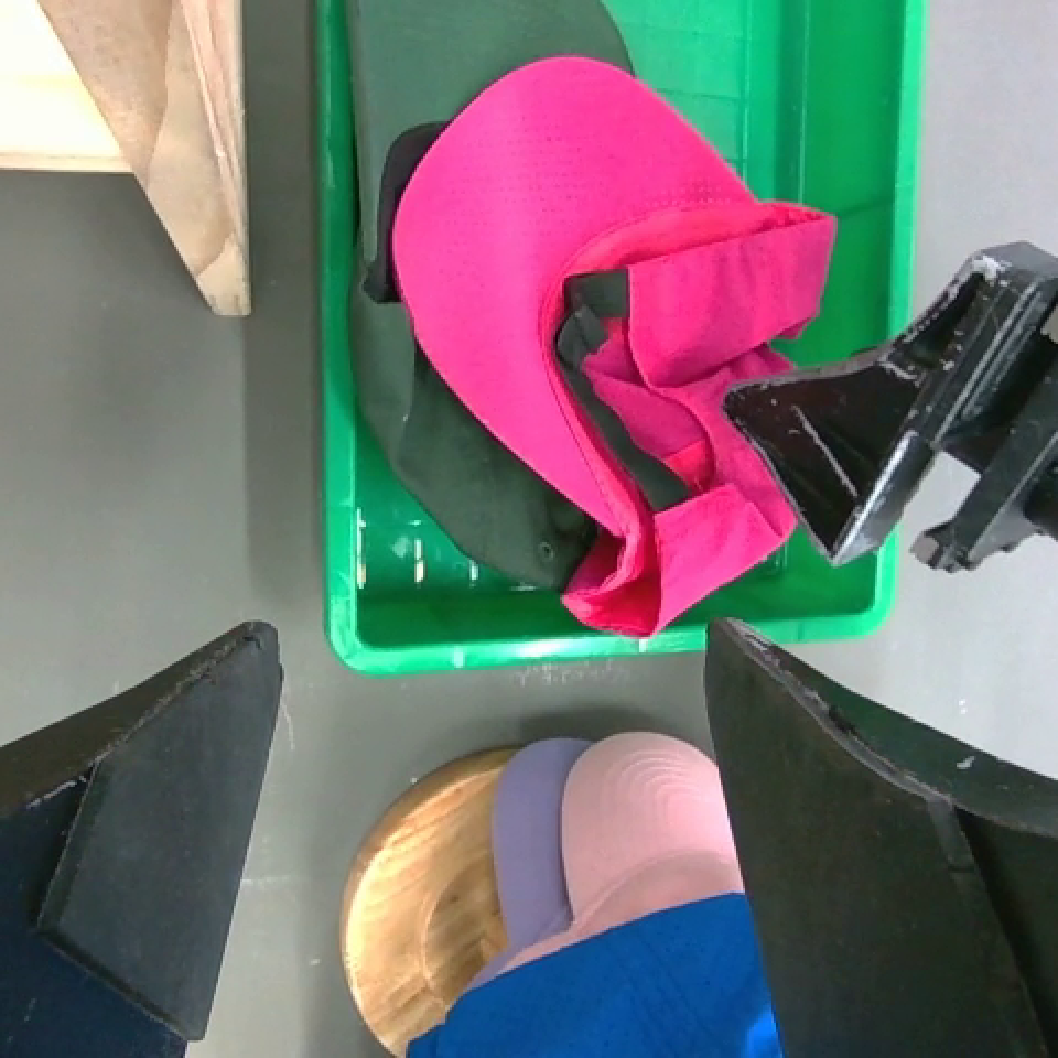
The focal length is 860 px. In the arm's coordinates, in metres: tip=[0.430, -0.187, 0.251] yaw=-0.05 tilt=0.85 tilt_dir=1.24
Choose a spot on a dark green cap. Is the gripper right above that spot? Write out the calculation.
Dark green cap: pixel (452, 463)
Going straight down, the gripper lands at: (352, 557)
Offset right in the picture ≈ 0.033 m
Offset up in the picture ≈ 0.033 m
Picture right, in the arm's axes = (cos(yaw), sin(yaw)) = (cos(-0.05), sin(-0.05)) = (0.999, -0.050)
Picture up, in the arm's axes = (-sin(yaw), cos(yaw)) = (0.050, 0.999)
Move = offset right × picture right + offset up × picture up = 0.033 × (0.999, -0.050) + 0.033 × (0.050, 0.999) = (0.035, 0.031) m
Target = tip + move = (0.430, -0.187) + (0.035, 0.031) = (0.465, -0.156) m
Distance to move = √(0.035² + 0.031²) = 0.047 m
Lined up (within 0.02 m)? 0.047 ≥ 0.02, so no
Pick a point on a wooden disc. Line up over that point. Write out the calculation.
Wooden disc: pixel (417, 882)
Going straight down, the gripper lands at: (352, 557)
Offset right in the picture ≈ 0.032 m
Offset up in the picture ≈ -0.148 m
Picture right, in the arm's axes = (cos(yaw), sin(yaw)) = (cos(-0.05), sin(-0.05)) = (0.999, -0.050)
Picture up, in the arm's axes = (-sin(yaw), cos(yaw)) = (0.050, 0.999)
Move = offset right × picture right + offset up × picture up = 0.032 × (0.999, -0.050) + (-0.148) × (0.050, 0.999) = (0.025, -0.149) m
Target = tip + move = (0.430, -0.187) + (0.025, -0.149) = (0.455, -0.336) m
Distance to move = √(0.025² + (-0.149)²) = 0.151 m
Lined up to begin with (within 0.02 m)? 0.151 ≥ 0.02, so no
